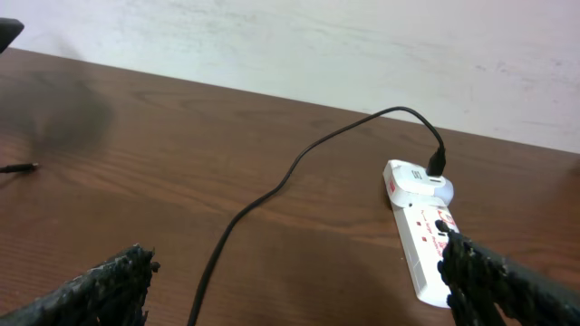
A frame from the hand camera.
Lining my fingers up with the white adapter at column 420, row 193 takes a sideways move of 0.146 m right.
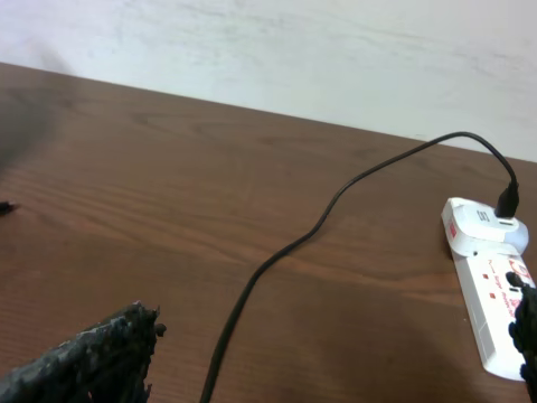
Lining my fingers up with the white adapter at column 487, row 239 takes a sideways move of 0.146 m right.
